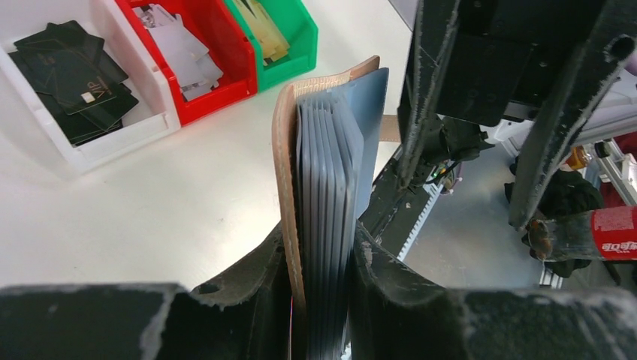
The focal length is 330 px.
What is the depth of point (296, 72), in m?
0.507
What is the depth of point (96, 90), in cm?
36.4
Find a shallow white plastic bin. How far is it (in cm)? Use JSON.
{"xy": [151, 120], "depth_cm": 36.6}
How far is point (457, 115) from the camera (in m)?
0.199
